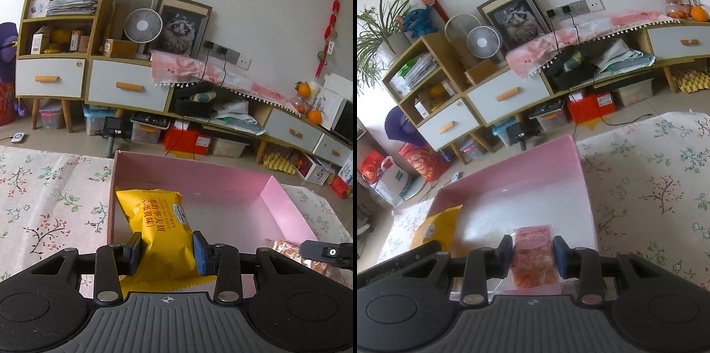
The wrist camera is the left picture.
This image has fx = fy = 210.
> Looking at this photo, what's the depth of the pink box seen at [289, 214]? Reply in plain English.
Estimated at 27.3 cm.
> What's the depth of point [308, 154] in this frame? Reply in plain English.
Depth: 130.2 cm.
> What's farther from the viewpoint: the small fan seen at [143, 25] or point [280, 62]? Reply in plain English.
That's point [280, 62].
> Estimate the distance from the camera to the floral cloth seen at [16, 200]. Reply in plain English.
19.7 cm from the camera.
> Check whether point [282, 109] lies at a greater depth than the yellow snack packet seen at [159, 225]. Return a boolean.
true
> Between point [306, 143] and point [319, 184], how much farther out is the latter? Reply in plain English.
Point [319, 184] is 18.6 cm farther back.
